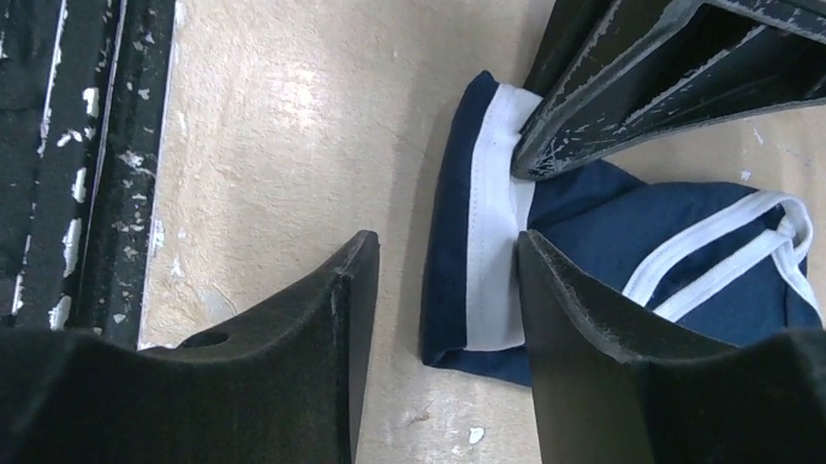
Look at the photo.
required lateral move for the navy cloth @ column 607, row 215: right
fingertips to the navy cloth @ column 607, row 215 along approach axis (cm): 3
